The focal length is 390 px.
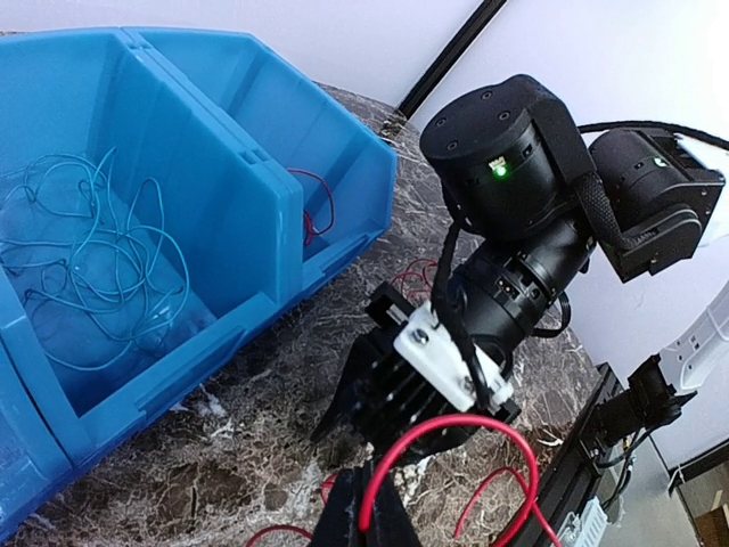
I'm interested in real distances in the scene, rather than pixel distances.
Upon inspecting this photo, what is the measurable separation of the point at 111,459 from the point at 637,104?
0.859m

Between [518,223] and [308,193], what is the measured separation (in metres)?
0.228

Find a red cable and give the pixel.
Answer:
(458, 421)

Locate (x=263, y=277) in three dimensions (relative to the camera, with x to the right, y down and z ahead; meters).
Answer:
(-0.052, 0.001, 0.218)

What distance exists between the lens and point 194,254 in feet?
0.788

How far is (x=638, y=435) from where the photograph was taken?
416mm

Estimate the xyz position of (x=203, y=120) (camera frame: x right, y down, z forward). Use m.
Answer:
(-0.085, -0.087, 0.197)

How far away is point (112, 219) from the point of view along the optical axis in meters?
0.248

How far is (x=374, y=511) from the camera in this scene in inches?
2.79

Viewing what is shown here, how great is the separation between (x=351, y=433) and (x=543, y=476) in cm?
23.6

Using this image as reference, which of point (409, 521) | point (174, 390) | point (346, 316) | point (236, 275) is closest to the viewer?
point (409, 521)

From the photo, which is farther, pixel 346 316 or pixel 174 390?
pixel 346 316

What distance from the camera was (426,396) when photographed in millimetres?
182

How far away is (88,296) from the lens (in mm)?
206

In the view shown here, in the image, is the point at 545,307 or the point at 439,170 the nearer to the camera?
the point at 439,170

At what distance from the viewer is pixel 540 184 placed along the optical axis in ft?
0.544

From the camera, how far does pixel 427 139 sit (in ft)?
0.594

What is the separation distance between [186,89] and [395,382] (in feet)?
0.685
